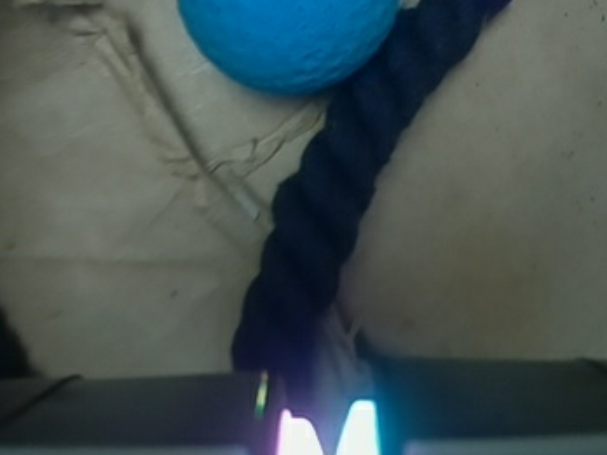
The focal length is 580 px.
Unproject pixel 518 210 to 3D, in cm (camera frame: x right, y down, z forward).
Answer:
(5.2, -0.4, 13.8)

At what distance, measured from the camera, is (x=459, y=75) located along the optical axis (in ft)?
0.44

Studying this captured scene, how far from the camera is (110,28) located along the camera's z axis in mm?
125

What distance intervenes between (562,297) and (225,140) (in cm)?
9.0

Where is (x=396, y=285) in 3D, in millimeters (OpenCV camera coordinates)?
(23, 14, 141)

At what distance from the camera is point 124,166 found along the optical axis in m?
0.13

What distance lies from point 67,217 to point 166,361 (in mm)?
42

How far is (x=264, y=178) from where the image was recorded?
13.6 cm

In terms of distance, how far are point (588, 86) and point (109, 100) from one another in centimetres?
11.3

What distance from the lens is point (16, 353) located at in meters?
0.14

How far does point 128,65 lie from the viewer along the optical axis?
0.13 meters

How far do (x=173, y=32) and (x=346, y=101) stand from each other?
4.4 cm

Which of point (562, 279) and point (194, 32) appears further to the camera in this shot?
point (562, 279)

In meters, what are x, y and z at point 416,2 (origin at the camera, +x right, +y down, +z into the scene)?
(0.026, -0.052, 0.131)

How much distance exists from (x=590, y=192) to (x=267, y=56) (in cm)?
8.7

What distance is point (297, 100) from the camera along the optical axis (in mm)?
133

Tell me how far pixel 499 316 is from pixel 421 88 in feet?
0.20

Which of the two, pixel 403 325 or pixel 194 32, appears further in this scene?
pixel 403 325

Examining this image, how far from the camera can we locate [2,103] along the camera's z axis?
0.421ft

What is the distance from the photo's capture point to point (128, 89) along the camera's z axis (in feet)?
0.42
